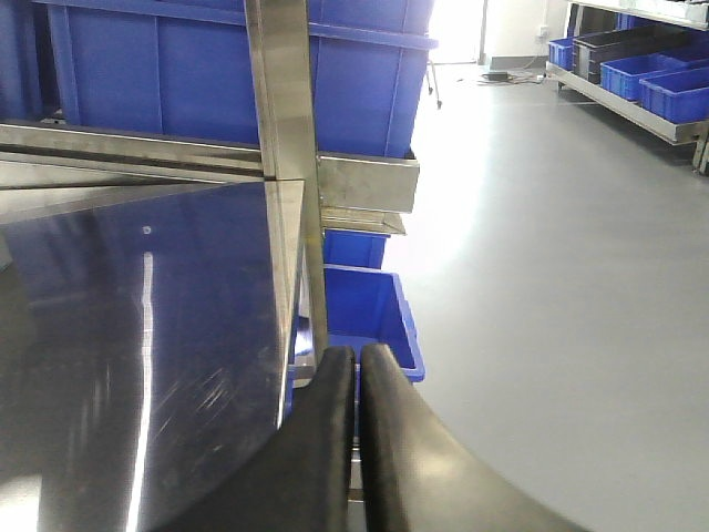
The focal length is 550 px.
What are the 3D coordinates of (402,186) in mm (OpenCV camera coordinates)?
(65, -80, 715)

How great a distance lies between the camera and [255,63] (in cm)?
58.9

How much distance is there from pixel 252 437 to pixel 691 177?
302.4 centimetres

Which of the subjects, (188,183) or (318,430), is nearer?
(318,430)

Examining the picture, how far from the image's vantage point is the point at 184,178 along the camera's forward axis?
0.660 meters

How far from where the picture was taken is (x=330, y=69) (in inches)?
26.95

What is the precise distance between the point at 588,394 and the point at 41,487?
1.408 metres

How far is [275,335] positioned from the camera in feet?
1.245

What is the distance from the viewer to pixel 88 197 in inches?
24.42

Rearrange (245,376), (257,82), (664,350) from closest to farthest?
(245,376) → (257,82) → (664,350)

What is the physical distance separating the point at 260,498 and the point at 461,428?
1.357m

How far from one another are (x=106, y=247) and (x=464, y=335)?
130.8 centimetres

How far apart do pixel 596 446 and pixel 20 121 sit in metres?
1.291

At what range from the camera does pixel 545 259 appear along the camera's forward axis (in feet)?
6.736

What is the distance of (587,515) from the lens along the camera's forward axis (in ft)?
3.667

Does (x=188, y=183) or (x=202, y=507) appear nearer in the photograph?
(x=202, y=507)

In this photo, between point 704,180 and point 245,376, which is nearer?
point 245,376

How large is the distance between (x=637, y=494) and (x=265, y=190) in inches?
41.60

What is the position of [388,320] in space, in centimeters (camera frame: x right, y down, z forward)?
(7.9, 16.3, 123.1)

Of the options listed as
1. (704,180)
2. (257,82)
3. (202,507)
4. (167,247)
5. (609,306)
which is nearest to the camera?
(202,507)

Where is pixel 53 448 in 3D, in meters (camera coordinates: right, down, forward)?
(-0.158, 0.106, 0.292)

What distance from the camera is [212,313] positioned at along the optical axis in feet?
1.327

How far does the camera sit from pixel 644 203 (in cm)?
248.7
